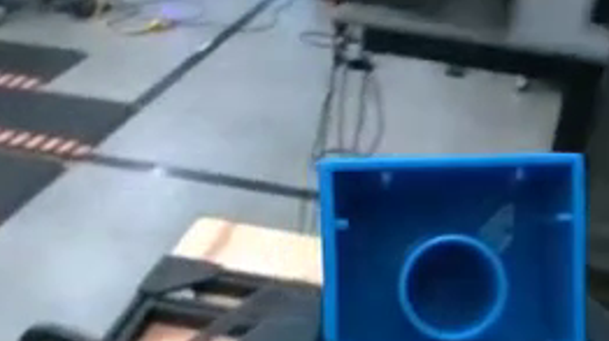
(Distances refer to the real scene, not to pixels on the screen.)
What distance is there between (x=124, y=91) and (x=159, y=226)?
112.5cm

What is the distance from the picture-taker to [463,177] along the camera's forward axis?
9.4cm

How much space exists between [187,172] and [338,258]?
2677mm

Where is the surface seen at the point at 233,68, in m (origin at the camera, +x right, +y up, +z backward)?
(-0.329, 0.486, -3.684)

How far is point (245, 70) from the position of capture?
366.0 cm

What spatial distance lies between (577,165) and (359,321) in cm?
3.4

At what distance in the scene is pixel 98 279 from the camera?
2158 millimetres

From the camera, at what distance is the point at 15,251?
227.9 centimetres

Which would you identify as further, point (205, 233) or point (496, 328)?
point (205, 233)

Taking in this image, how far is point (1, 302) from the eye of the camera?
6.779ft

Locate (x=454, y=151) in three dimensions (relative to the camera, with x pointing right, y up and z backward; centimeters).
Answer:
(58.7, 7.1, -290.1)

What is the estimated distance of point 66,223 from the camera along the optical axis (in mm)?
2417

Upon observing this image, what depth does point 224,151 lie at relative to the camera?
2.90m

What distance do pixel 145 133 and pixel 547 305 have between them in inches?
118.13

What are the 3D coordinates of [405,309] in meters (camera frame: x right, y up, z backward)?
(0.013, -0.018, -0.095)

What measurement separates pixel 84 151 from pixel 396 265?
2.88 m

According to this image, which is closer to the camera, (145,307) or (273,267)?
(145,307)

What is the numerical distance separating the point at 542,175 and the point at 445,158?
0.041ft

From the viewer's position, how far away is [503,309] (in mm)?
94

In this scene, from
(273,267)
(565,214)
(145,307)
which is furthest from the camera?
(273,267)

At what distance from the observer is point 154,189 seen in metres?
2.63

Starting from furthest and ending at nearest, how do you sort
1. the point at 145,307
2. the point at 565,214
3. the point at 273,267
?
1. the point at 273,267
2. the point at 145,307
3. the point at 565,214
